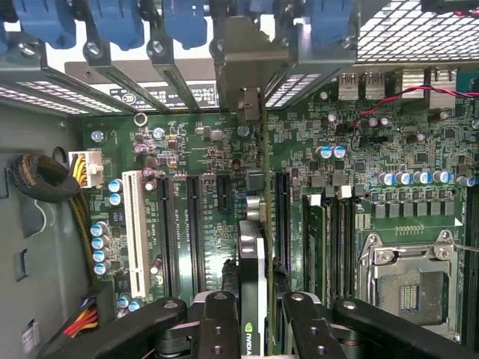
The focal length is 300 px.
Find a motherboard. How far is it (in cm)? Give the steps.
Pixel: (370, 197)
Edges: (90, 198), (466, 220)
Apparent size = √((466 - 90)² + (220 - 198)²) = 377 px
Actual size ≈ 27.5 cm
Depth = focal length · actual size / apparent size = 300 · 27.5 / 377 = 21.9 cm
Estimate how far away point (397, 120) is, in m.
0.209
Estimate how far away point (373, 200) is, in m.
0.213
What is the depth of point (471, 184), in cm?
21.2
